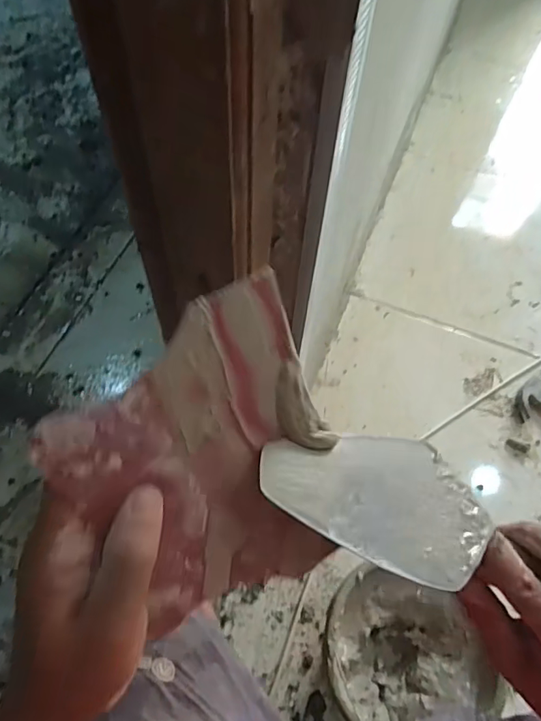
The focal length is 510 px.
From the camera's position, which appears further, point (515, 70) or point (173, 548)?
point (515, 70)

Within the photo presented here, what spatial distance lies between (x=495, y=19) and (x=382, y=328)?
107.6 centimetres

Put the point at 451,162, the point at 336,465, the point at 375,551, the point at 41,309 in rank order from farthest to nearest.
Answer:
the point at 451,162 → the point at 41,309 → the point at 336,465 → the point at 375,551

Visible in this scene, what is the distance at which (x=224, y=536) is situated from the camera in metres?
0.279

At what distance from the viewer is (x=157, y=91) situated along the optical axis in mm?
276

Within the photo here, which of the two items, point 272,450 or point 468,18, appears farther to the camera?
point 468,18

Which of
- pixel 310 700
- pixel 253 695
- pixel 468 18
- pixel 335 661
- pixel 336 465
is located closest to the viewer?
pixel 336 465

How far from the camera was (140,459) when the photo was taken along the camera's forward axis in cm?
24.7

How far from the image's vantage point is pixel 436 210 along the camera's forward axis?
1.184 meters

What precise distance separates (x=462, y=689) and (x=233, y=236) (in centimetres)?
63.4

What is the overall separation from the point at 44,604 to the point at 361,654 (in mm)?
581

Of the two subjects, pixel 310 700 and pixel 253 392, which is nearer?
pixel 253 392

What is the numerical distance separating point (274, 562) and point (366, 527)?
62mm

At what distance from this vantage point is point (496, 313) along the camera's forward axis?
3.479ft

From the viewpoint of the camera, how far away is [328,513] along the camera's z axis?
0.869ft

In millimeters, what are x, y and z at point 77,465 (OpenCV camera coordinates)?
(-86, 47, 228)

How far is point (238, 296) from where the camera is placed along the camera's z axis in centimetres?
25.2

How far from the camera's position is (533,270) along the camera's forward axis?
3.620ft

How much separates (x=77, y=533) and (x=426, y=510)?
18.2 centimetres

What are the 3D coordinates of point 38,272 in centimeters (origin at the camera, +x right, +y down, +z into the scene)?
(-48.0, -18.1, 105.9)

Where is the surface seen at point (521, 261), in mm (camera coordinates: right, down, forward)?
(546, -215, 1117)

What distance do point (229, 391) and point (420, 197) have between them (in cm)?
108.6

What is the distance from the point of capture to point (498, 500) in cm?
88.1
